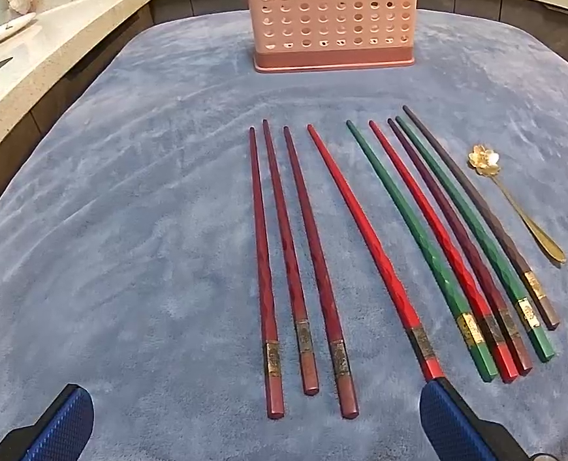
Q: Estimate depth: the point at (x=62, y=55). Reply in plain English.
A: Approximately 458 mm.
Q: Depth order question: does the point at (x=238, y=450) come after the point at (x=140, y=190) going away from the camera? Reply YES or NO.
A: NO
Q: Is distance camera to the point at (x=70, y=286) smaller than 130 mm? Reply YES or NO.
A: NO
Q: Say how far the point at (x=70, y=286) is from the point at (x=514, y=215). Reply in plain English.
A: It's about 311 mm.
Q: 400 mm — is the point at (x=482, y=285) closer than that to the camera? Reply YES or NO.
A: YES
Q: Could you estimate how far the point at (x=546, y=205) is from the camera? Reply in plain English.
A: The camera is 264 mm from the point at (x=546, y=205).
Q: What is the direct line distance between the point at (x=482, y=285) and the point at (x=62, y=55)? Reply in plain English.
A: Straight line: 557 mm.
